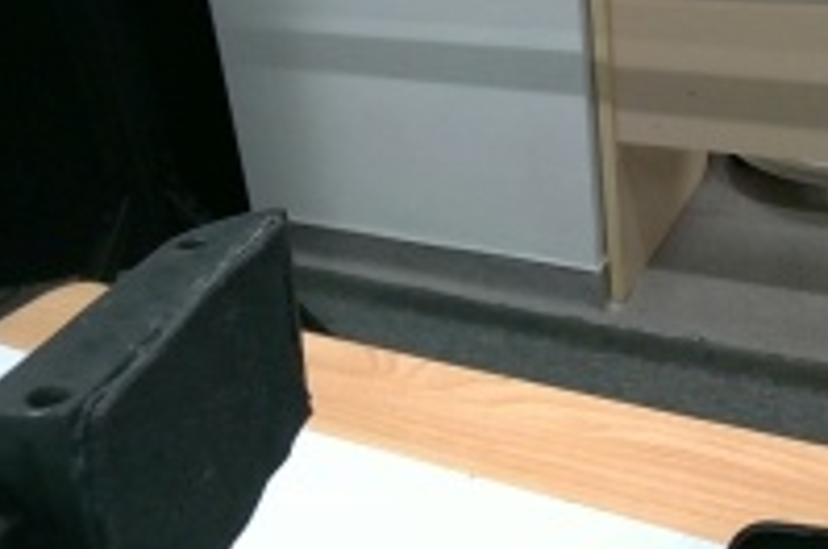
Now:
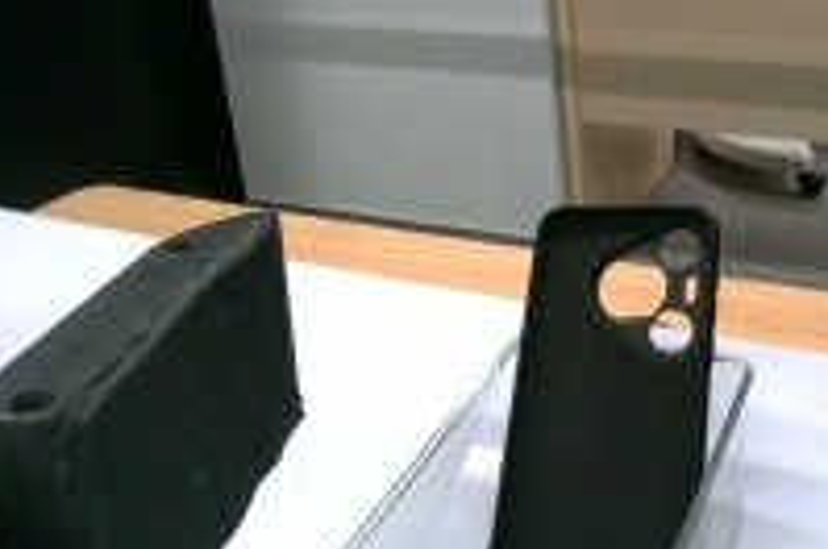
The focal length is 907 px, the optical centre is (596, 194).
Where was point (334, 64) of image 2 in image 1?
[347, 75]
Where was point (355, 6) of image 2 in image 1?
[370, 13]
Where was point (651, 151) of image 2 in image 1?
[684, 163]
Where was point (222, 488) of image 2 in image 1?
on the gripper
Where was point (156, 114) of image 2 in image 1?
[153, 134]
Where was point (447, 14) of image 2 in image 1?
[471, 24]
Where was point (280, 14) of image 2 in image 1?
[289, 21]
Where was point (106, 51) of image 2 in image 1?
[97, 68]
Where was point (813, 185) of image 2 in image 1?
out of view
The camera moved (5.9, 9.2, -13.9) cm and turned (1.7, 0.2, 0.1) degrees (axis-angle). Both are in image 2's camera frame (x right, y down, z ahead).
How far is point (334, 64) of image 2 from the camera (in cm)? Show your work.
Same point in image 1: (347, 75)
Lens distortion: small
Corrected for the turn = (347, 75) rotated by (-1.7, -0.2, -0.1) degrees = (344, 103)
Parallax in y = 103 - 64 = 39 px
Pixels from centre = 103 - 194 = -91 px
Depth = (focal length * move down - pixels from centre * move ahead) / parallax = (907 * 9.2 - (-91) * (-13.9)) / 39 = (8344.4 - 1264.9) / 39 = 7079.5 / 39 = 181.5 cm
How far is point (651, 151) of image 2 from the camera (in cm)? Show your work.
Same point in image 1: (684, 163)
Lens distortion: small
Corrected for the turn = (684, 163) rotated by (-1.7, -0.2, -0.1) degrees = (681, 190)
Parallax in y = 190 - 151 = 39 px
Pixels from centre = 190 - 194 = -4 px
Depth = (focal length * move down - pixels from centre * move ahead) / parallax = (907 * 9.2 - (-4) * (-13.9)) / 39 = (8344.4 - 55.6) / 39 = 8288.8 / 39 = 212.5 cm
